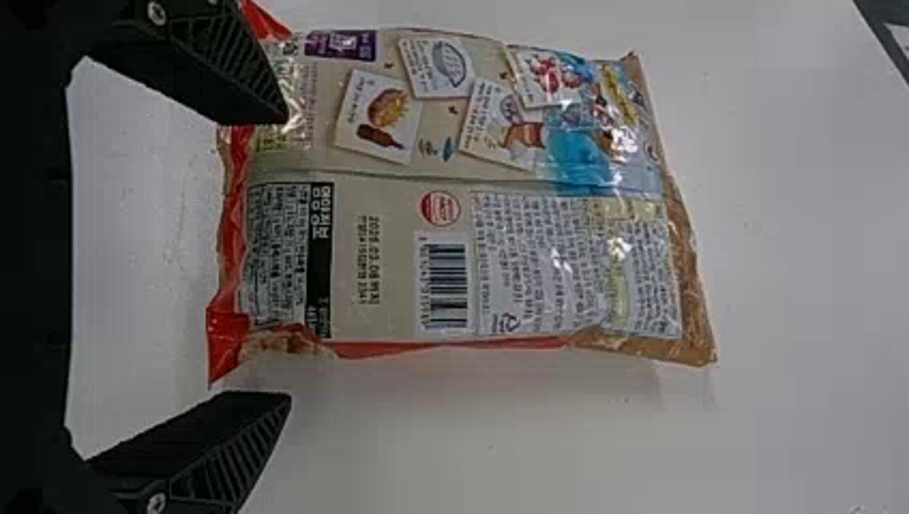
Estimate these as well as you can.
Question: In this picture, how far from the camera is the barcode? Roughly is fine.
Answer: The camera is 0.18 m from the barcode.

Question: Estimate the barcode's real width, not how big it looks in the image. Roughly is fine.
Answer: Around 0.02 m across.

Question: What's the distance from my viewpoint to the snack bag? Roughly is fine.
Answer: About 0.18 m.

